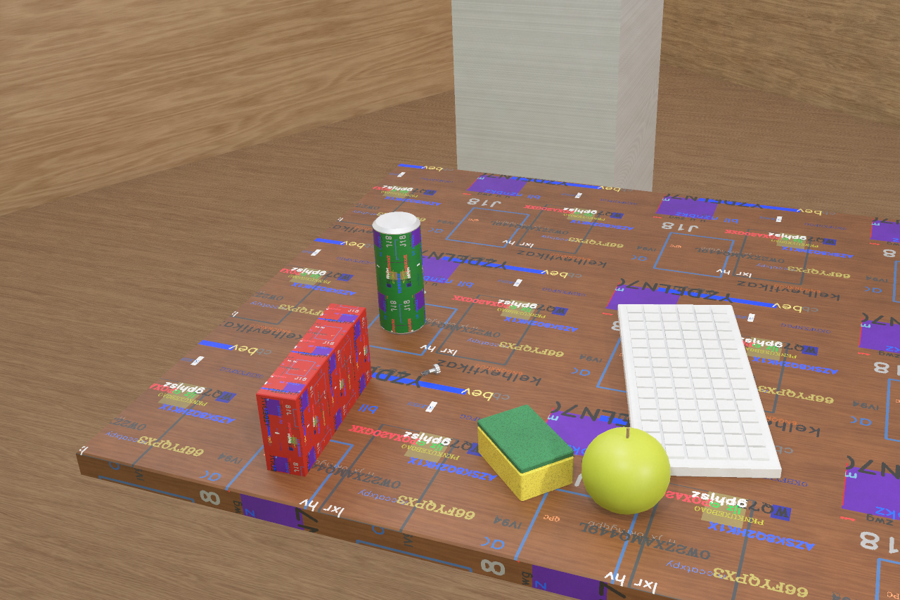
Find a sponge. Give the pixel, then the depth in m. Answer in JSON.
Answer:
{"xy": [525, 452], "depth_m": 0.947}

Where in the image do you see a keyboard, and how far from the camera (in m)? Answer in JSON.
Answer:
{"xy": [695, 390], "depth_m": 1.060}

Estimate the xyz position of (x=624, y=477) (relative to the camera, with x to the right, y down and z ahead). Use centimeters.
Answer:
(14.6, 14.9, 88.6)

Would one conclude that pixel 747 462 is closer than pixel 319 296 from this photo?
Yes

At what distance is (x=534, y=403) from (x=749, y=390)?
21.5 cm

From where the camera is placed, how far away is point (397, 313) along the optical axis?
119.1cm

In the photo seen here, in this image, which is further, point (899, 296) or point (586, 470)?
point (899, 296)

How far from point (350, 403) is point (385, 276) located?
0.540ft

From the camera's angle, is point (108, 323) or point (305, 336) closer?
point (305, 336)

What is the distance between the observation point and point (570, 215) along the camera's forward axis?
1.48 m

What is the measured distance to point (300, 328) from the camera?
4.036 ft

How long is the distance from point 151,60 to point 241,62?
38.2 cm

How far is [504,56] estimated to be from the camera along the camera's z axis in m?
2.40

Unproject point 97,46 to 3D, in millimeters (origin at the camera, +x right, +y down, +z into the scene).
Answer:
(-1294, -932, 3874)

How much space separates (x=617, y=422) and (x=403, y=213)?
0.34 meters

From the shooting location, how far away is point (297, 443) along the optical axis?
97.0cm

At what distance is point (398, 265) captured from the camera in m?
1.16

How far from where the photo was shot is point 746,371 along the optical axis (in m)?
1.09

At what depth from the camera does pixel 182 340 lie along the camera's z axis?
3.05 m
